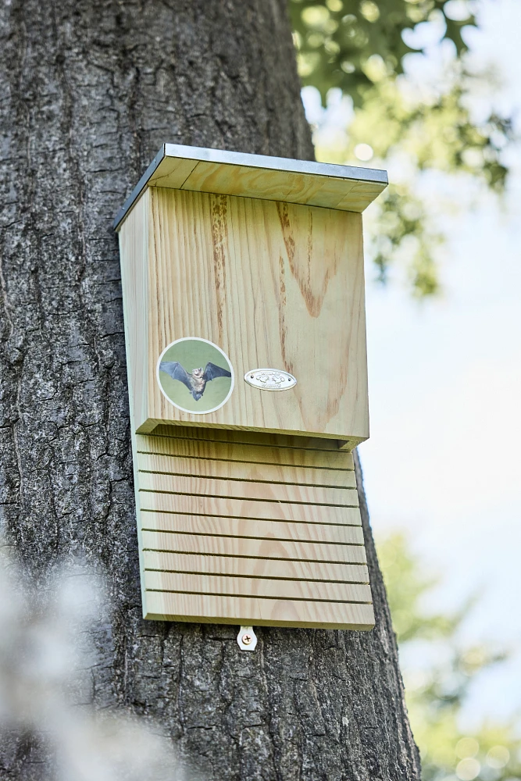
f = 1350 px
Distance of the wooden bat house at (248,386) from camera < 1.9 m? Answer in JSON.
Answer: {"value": true}
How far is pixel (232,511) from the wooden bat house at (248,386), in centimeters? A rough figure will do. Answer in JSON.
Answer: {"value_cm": 12}
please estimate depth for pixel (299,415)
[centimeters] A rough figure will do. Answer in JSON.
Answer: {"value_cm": 133}
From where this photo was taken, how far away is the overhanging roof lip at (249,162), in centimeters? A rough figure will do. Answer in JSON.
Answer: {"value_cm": 132}
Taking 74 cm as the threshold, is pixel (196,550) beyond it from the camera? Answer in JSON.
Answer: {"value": true}
